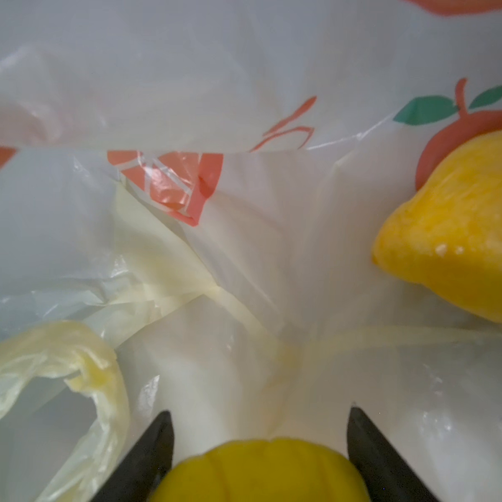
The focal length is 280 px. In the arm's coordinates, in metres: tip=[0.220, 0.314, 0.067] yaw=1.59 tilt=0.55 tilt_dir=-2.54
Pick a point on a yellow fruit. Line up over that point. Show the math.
Yellow fruit: pixel (261, 472)
Going straight down, the gripper lands at: (252, 422)
Gap right in the image ≈ 0.009 m
Gap up in the image ≈ 0.001 m
Image right, in the arm's axes = (cos(yaw), sin(yaw)) = (cos(1.59), sin(1.59)) = (-0.019, 1.000)
Image up, in the arm's axes = (-sin(yaw), cos(yaw)) = (-1.000, -0.019)
Move = gap right × image right + gap up × image up = 0.009 × (-0.019, 1.000) + 0.001 × (-1.000, -0.019) = (-0.001, 0.009) m
New position = tip + move = (0.220, 0.314) + (-0.001, 0.009) = (0.219, 0.323) m
Length of the move = √((-0.001)² + 0.009²) = 0.009 m
Lined up before moving (within 0.02 m)? 0.009 < 0.02, so yes
